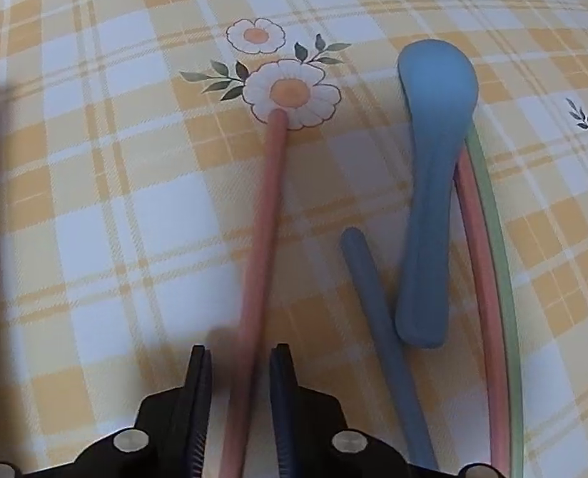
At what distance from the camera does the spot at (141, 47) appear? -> Approximately 178 millimeters.
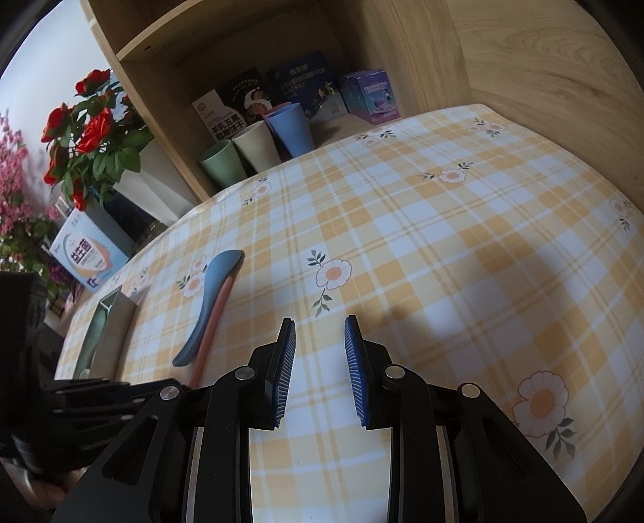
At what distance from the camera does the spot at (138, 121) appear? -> Approximately 295 millimeters.
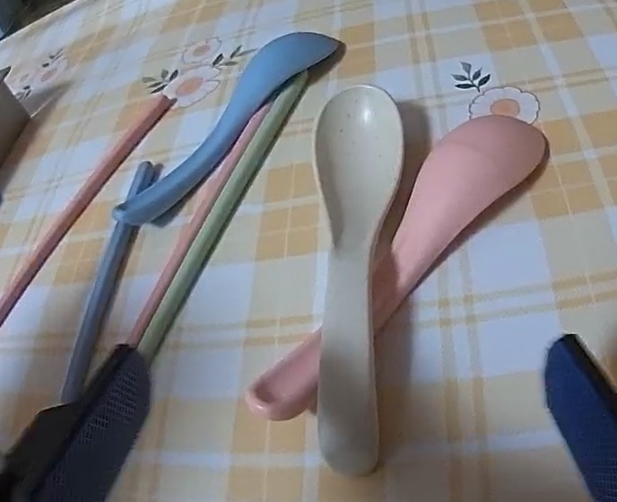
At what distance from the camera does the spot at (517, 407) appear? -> Approximately 148 millimeters.
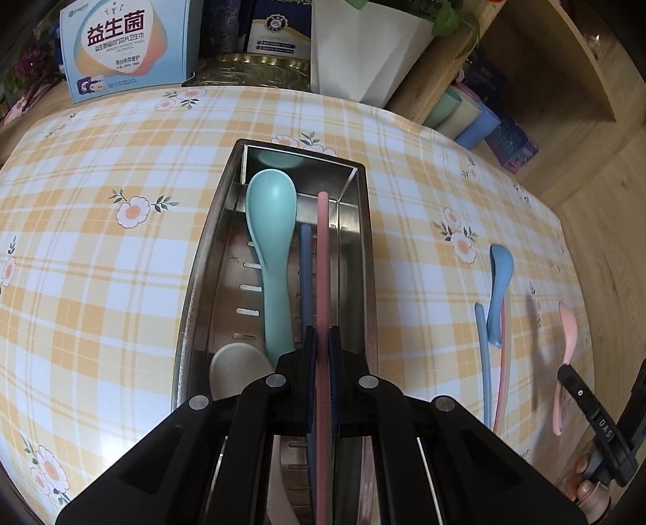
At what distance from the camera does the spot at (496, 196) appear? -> Approximately 334 millimeters.
